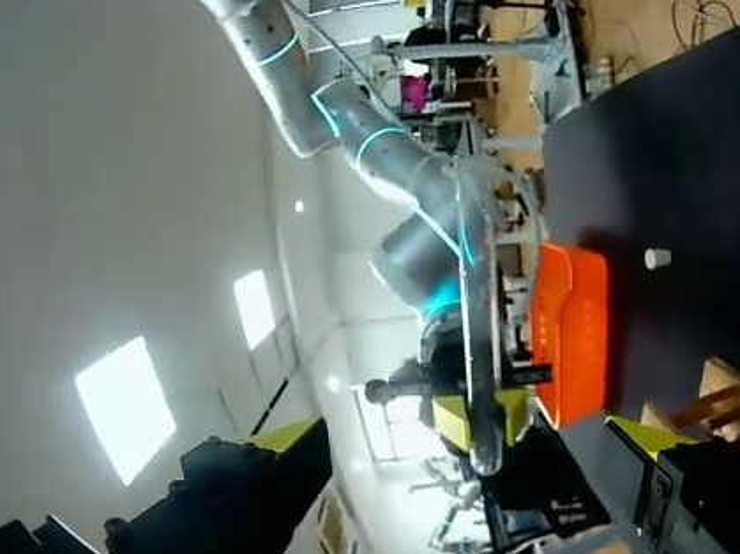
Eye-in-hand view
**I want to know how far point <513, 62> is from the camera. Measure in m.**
2.999 m

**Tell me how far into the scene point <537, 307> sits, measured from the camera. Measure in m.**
0.612 m

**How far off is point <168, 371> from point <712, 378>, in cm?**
245.2 cm

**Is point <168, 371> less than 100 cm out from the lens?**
No

